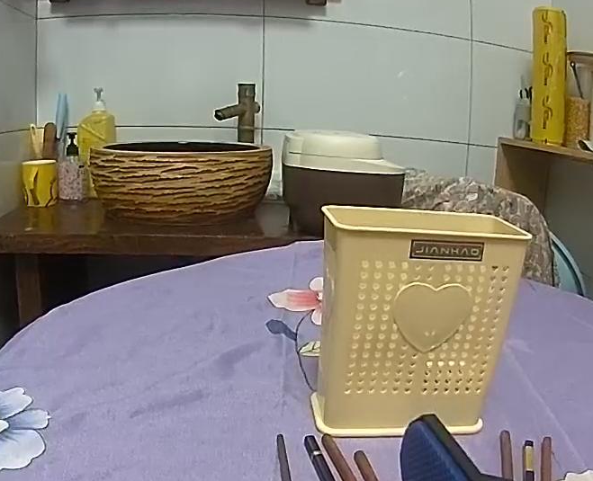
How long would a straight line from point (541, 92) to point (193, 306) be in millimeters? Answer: 1151
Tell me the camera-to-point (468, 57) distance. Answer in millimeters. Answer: 1465
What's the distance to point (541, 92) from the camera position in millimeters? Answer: 1322
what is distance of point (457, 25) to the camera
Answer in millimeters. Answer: 1440
